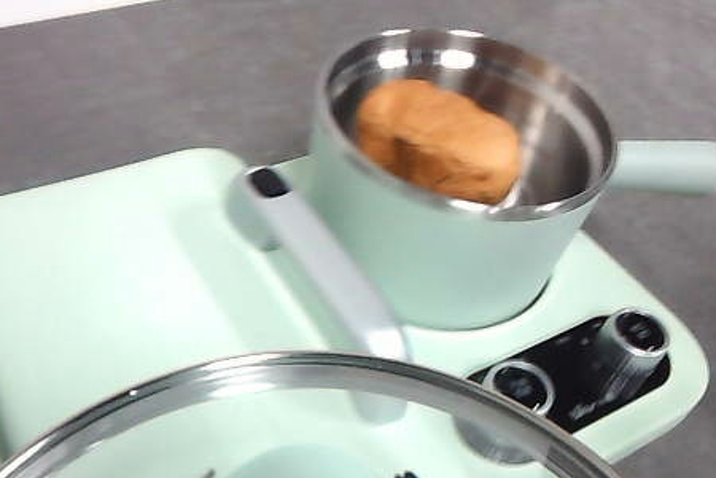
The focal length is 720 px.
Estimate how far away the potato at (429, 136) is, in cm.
38.6
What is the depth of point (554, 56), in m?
0.70
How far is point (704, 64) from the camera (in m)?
0.72
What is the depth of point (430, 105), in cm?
39.2
